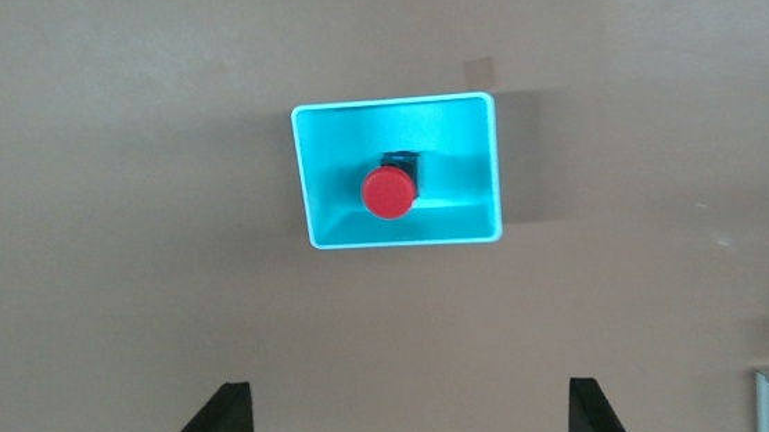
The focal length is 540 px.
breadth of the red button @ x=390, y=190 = 4 cm
